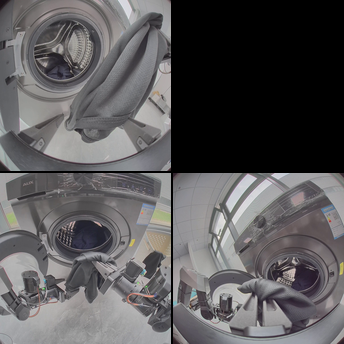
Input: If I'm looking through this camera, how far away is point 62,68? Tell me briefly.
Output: Close to 37.5 cm.
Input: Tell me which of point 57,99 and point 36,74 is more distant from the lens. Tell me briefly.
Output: point 57,99
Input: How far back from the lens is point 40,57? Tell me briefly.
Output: Looks like 34.2 cm.
